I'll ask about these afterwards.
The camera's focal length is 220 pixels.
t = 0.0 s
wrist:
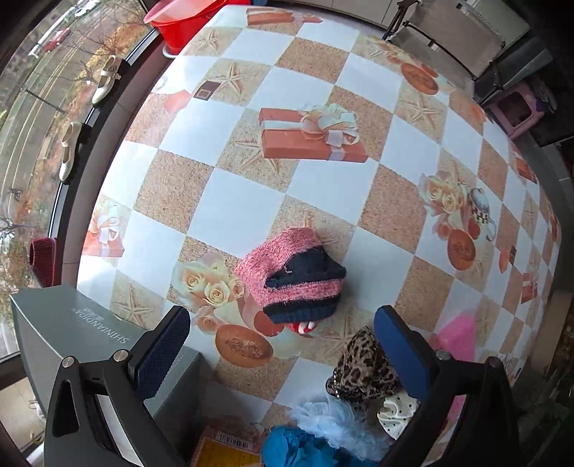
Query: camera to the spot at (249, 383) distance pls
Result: It's about 181 mm away.
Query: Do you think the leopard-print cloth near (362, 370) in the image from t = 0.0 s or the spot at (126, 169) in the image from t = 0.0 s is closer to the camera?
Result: The leopard-print cloth near (362, 370) in the image from t = 0.0 s sits closer.
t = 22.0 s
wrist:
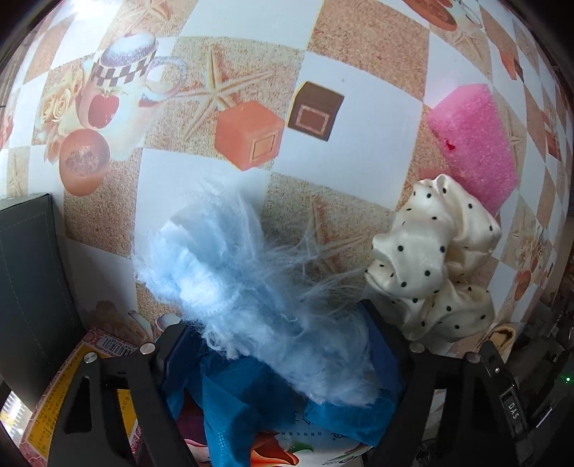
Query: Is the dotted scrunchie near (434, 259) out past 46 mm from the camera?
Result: yes
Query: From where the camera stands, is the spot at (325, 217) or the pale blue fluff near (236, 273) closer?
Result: The pale blue fluff near (236, 273), I think.
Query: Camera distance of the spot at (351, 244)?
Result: Close to 106 mm.
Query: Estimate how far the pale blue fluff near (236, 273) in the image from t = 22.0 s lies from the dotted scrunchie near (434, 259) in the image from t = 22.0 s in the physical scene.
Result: About 69 mm.
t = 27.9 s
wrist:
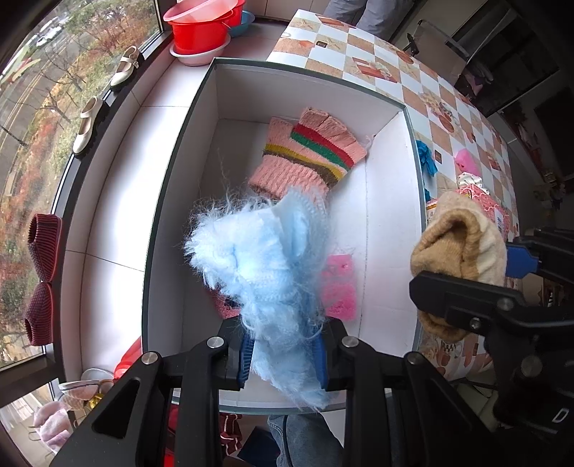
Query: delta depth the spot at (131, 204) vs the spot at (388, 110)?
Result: 523 mm.
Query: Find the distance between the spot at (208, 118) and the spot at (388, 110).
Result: My estimate is 192 mm.
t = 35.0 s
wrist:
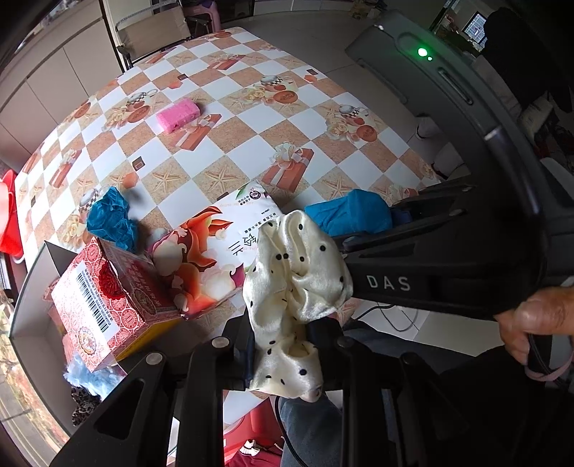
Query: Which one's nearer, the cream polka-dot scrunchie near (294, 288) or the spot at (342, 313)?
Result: It looks like the cream polka-dot scrunchie near (294, 288) is nearer.
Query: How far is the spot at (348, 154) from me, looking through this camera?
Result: Close to 352 mm.
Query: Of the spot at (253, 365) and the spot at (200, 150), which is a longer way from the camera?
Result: The spot at (200, 150), by depth.
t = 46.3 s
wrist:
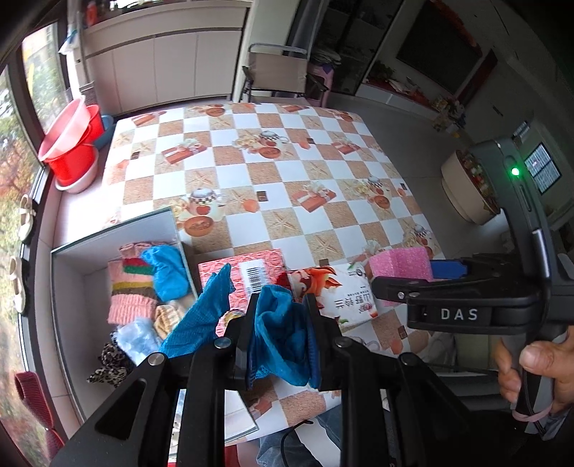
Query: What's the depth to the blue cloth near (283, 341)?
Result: Around 93 mm.
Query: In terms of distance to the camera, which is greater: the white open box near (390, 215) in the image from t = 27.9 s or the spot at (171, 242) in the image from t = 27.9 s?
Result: Probably the white open box near (390, 215) in the image from t = 27.9 s.
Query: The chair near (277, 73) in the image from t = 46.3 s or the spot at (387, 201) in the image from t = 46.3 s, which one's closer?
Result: The nearer one is the spot at (387, 201) in the image from t = 46.3 s.
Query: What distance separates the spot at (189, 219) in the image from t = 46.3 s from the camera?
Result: 360 mm or so.
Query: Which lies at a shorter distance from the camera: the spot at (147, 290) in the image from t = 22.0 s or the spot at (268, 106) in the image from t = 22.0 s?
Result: The spot at (268, 106) in the image from t = 22.0 s is closer.
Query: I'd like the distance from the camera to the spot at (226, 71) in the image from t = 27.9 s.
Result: Around 158 mm.
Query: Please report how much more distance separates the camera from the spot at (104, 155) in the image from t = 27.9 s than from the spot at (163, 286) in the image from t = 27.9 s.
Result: Just about 498 mm.
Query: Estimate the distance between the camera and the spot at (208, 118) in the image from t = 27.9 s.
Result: Somewhere near 189 mm.
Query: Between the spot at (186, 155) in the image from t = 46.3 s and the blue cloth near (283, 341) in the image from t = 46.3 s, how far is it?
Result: About 450 mm, straight-line.
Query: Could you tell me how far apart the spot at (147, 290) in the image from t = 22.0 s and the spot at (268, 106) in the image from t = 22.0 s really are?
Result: Looks like 118 mm.
